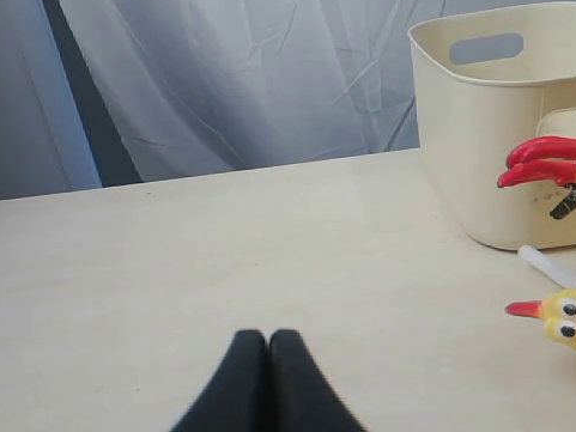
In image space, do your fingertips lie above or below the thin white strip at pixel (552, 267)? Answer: Below.
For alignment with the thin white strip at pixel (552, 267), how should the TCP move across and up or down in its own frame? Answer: 21.4 cm right / 12.2 cm down.
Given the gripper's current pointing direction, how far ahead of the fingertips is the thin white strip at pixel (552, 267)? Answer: About 30.1 cm.
